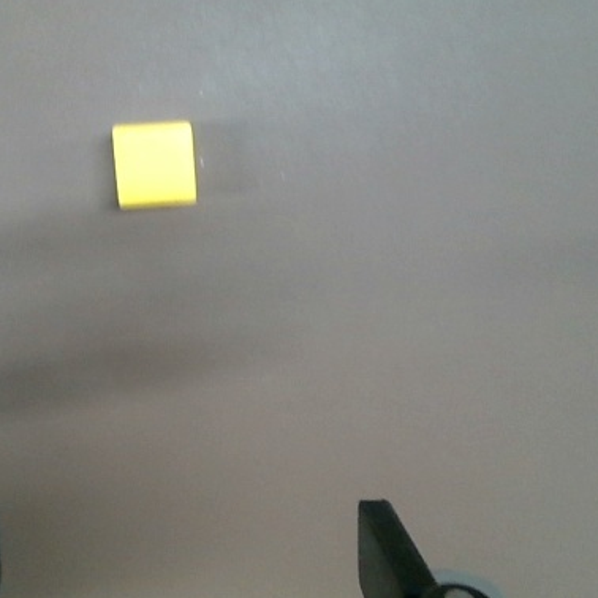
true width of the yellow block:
49 millimetres
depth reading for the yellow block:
386 millimetres
